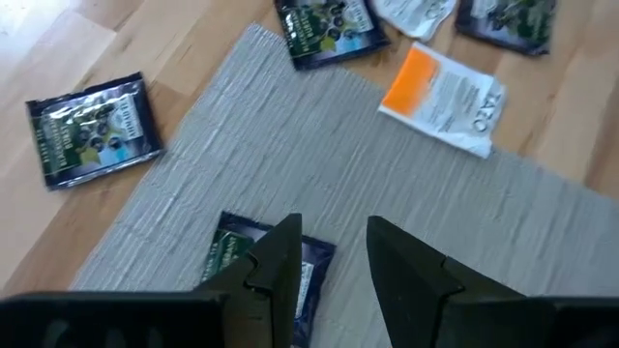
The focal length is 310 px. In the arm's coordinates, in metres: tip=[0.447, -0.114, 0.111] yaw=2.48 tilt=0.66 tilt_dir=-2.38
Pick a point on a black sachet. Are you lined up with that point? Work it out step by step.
Black sachet: at (227, 253)
Going straight down, the gripper lands at: (312, 250)
Gap right in the image ≈ -0.053 m
Gap up in the image ≈ -0.002 m
Image right, in the arm's axes = (cos(yaw), sin(yaw)) = (cos(2.48), sin(2.48)) = (-0.789, 0.614)
Image up, in the arm's axes = (-sin(yaw), cos(yaw)) = (-0.614, -0.789)
Move = gap right × image right + gap up × image up = -0.053 × (-0.789, 0.614) + (-0.002) × (-0.614, -0.789) = (0.043, -0.031) m
Target = tip + move = (0.447, -0.114) + (0.043, -0.031) = (0.490, -0.145) m
Distance to move = √(0.043² + (-0.031)²) = 0.053 m
Lined up (within 0.02 m)? 0.053 ≥ 0.02, so no
